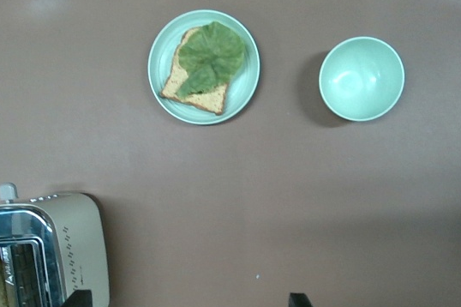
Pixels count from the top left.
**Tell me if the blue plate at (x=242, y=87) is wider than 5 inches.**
Yes

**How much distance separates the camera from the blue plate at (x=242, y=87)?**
Looks like 23.6 inches.

